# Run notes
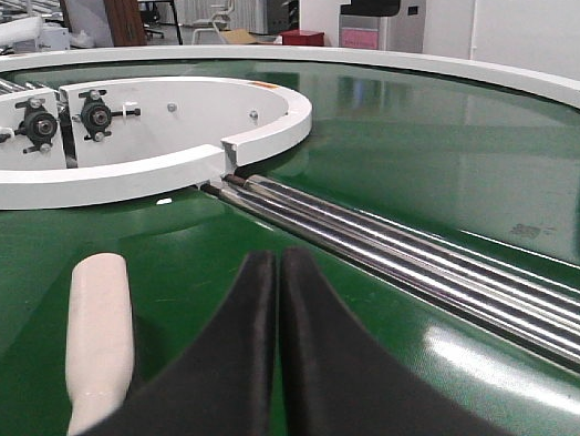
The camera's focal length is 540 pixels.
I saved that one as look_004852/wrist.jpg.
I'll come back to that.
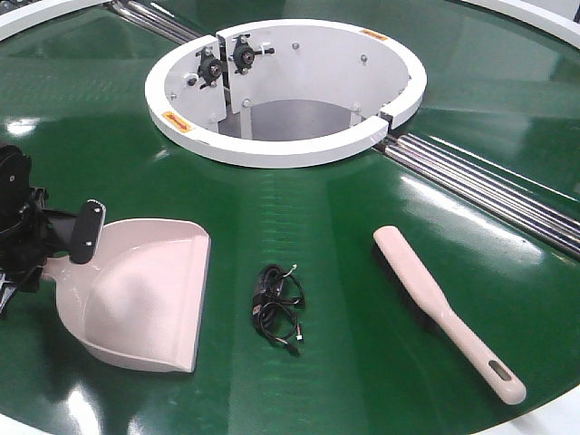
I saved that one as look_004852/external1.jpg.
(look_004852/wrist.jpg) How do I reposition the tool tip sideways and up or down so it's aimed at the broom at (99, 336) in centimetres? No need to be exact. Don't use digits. Left ten centimetres, down fifteen centimetres
